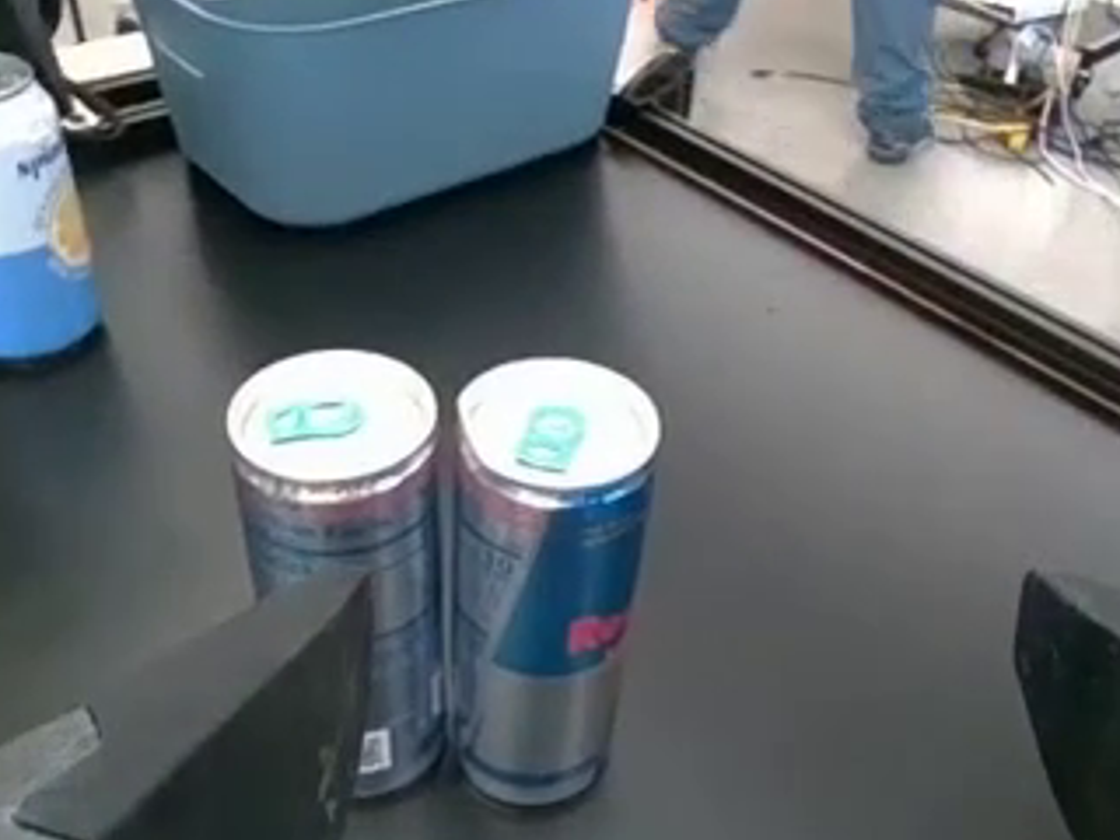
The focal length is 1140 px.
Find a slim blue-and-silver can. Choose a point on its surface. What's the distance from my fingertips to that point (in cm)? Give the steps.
Where the fingertips would meet: pixel (697, 617), depth ~ 10.9 cm
Slim blue-and-silver can: pixel (558, 421), depth ~ 29.4 cm
Forward = object depth - fingertip depth = 29.4 - 10.9 = 18.5 cm
Right of the fingertips ~ -1.8 cm
Down from the fingertips ~ -1.9 cm
Straight-line distance = sqrt(forward**2 + right**2 + down**2) = sqrt(18.5**2 + (-1.8)**2 + (-1.9)**2) = 18.7 cm
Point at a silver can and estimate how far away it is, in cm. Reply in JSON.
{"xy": [334, 414], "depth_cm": 29.1}
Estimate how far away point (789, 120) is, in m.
2.819
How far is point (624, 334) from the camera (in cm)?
57.1
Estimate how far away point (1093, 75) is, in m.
3.120
